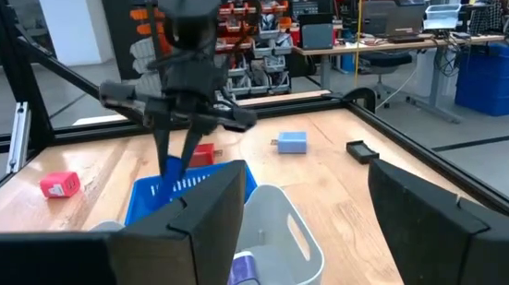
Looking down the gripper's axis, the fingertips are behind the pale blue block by 40.8 centimetres.
